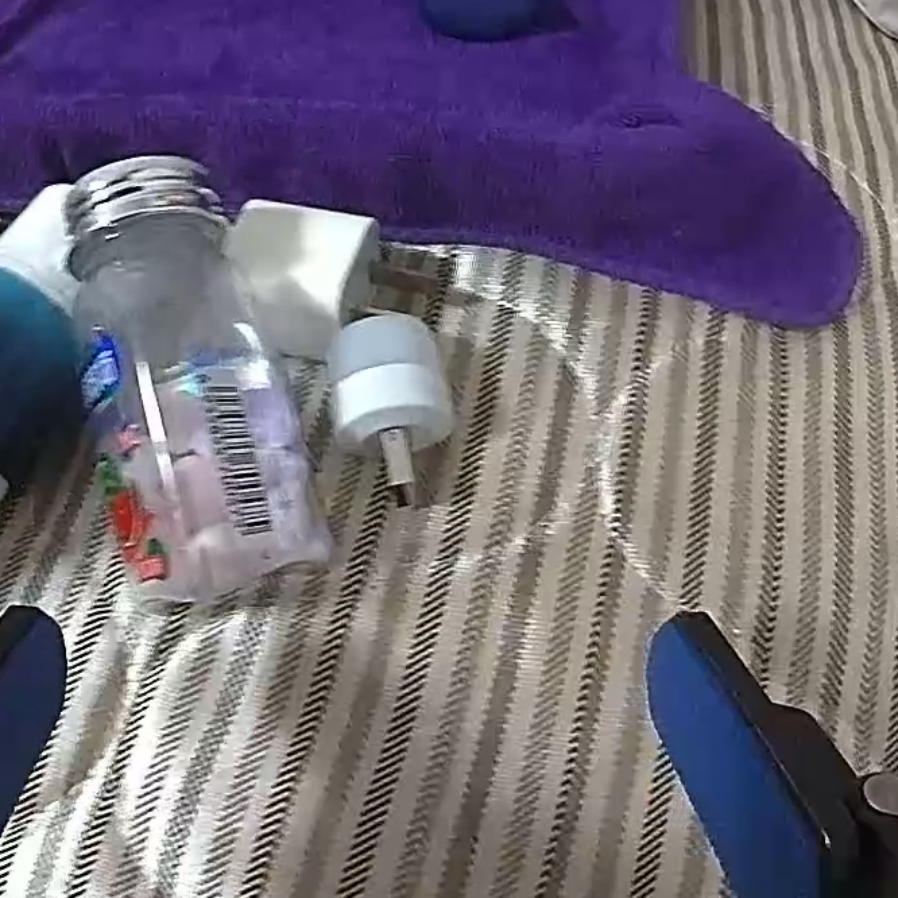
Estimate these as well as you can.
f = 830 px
Give your best guess for how wide the small white plug is.
0.9 in
Work out how long the small white plug is.
1.4 in
How far are the white charger seen at column 300, row 274 and the small white plug seen at column 388, row 388 from each other?
1.3 in
